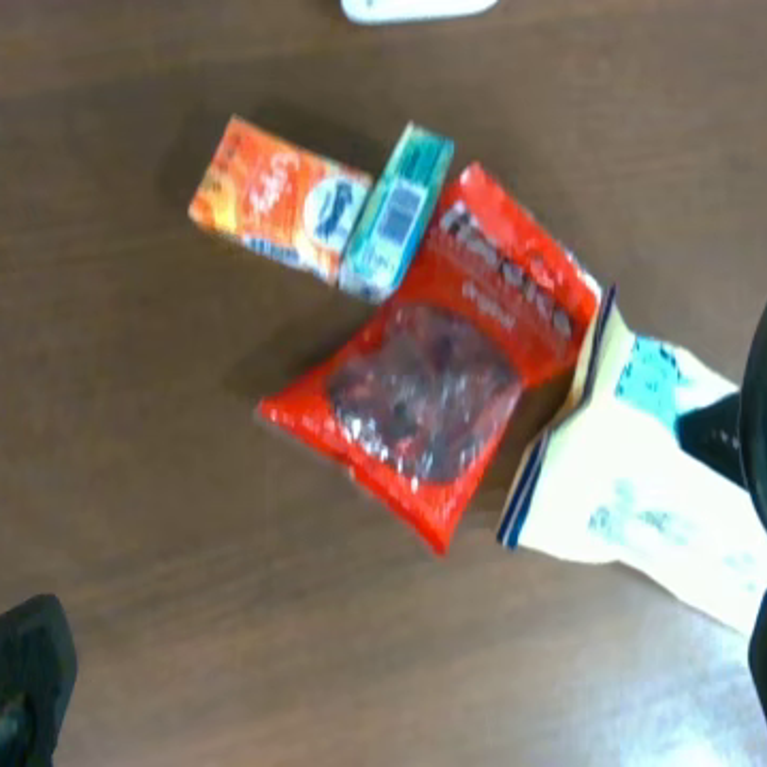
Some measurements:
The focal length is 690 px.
In gripper-forward terms, how far away is the red pouch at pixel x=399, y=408 from the tips? Round it.
Answer: 22 cm
